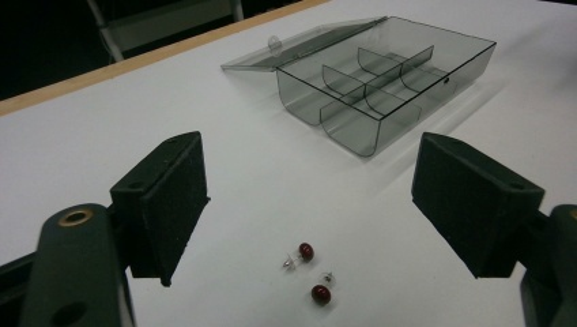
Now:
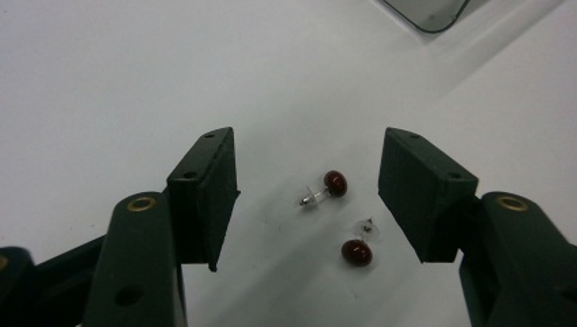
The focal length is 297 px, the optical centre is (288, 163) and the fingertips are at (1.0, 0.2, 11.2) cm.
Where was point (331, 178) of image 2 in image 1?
[303, 247]
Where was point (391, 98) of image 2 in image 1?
[343, 198]
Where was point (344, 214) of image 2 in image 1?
[314, 272]
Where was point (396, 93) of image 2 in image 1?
[347, 194]
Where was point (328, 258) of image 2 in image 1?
[303, 301]
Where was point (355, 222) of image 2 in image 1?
[320, 274]
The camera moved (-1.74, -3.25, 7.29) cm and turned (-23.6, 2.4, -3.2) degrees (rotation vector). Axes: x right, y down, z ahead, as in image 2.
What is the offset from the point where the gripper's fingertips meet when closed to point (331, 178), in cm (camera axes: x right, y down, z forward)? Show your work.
Same point in image 1: (303, 247)
Lens distortion: small
With the camera's turn undone = (303, 247) rotated by (23.6, -2.4, 3.2) degrees = (289, 123)
Parallax in y = 123 - 178 = -55 px
Pixels from centre = 123 - 163 = -40 px
Depth = (focal length * move down - pixels from centre * move ahead) / parallax = (297 * (-3.25) - (-40) * 7.29) / (-55) = (-965.25 - (-291.6)) / (-55) = -673.65 / (-55) = 12.2 cm
Right of the camera = (x - centre x) * depth / focal length = (331 - 288) * 12.2 / 297 = 1.8 cm
Down from the camera = (y - centre y) * depth / focal length = (178 - 163) * 12.2 / 297 = 0.6 cm
Offset = (right, down, depth) - fingertips = (1.8, 0.6, 12.2) - (1.0, 0.2, 11.2) = (0.8, 0.4, 1.0) cm
If I closed now, would that point be between the fingertips? maybe
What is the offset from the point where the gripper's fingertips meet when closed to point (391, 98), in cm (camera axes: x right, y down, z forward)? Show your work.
Same point in image 1: (343, 198)
Lens distortion: small
With the camera's turn undone = (343, 198) rotated by (23.6, -2.4, 3.2) degrees = (333, 76)
Parallax in x = 333 - 391 = -58 px
Pixels from centre = 333 - 288 = 45 px
Depth = (focal length * move right - pixels from centre * move ahead) / parallax = (297 * (-1.74) - 45 * 7.29) / (-58) = (-516.78 - 328.05) / (-58) = -844.83 / (-58) = 14.6 cm
Right of the camera = (x - centre x) * depth / focal length = (391 - 288) * 14.6 / 297 = 5.1 cm
Down from the camera = (y - centre y) * depth / focal length = (98 - 163) * 14.6 / 297 = -3.2 cm
Offset = (right, down, depth) - fingertips = (5.1, -3.2, 14.6) - (1.0, 0.2, 11.2) = (4.1, -3.4, 3.4) cm
If I closed now, would that point be between the fingertips? no
